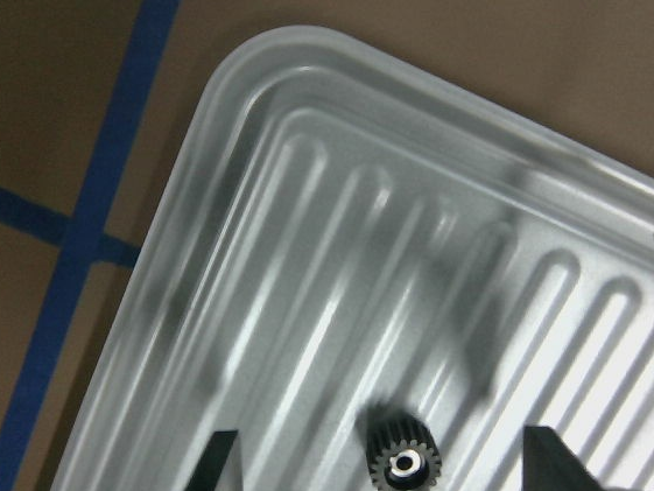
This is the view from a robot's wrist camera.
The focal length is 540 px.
What depth does the camera see the spot at pixel <574, 365> at (m)? Leave out the unit.

0.161

From the camera, how far is the spot at pixel <514, 316> (m)? Leave out the unit.

0.159

Camera distance of the spot at pixel <430, 357> (m)? Leave out the unit.

0.163

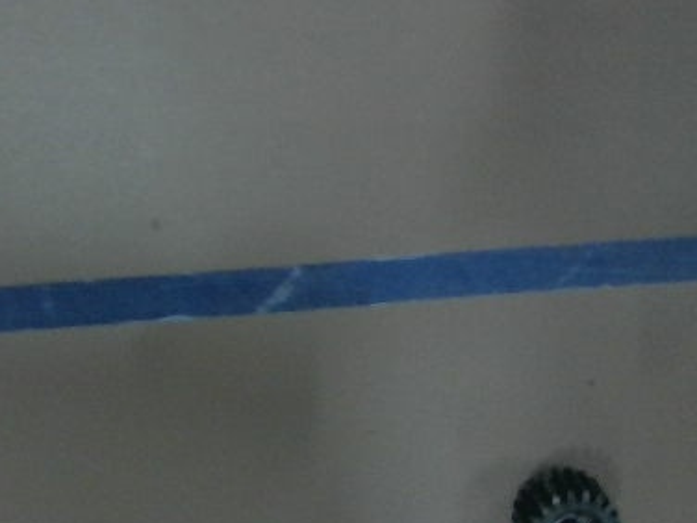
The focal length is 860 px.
What depth does the camera see the spot at pixel <380, 63> at (m)? Leave out the unit.

0.171

From the camera, how far is the spot at pixel <584, 490> (m)? Leave out the unit.

0.195

Camera distance of the spot at pixel <616, 459> (m)? Leave out the unit.

0.196

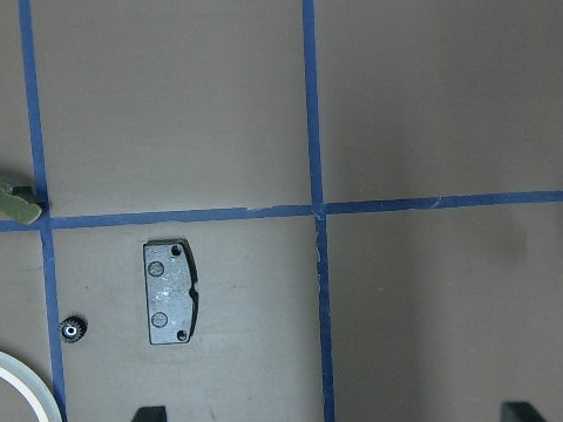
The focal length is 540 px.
What depth does the camera see the spot at pixel <463, 413> at (m)? Leave out the unit.

0.490

From the camera, how far is the spot at pixel <39, 261> (m)? Leave out the unit.

0.481

Camera distance of the spot at pixel <290, 165> (m)? Leave out the unit.

0.476

